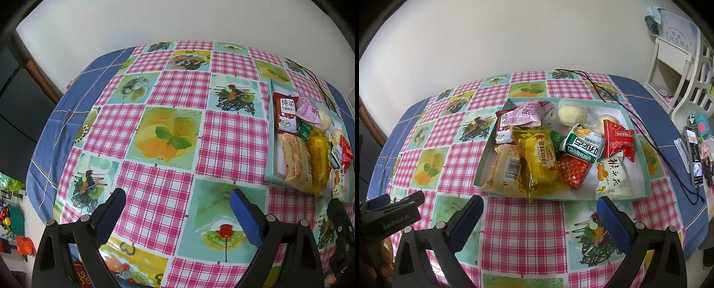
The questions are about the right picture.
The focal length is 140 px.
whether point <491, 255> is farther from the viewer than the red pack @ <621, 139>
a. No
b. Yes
a.
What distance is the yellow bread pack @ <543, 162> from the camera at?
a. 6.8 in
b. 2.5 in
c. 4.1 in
a.
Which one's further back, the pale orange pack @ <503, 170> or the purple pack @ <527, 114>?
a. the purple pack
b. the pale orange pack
a.
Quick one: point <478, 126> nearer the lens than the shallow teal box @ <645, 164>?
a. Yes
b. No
b.
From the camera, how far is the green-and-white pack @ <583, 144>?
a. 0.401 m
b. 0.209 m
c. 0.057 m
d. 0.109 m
b.
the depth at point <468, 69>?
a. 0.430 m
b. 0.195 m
a.
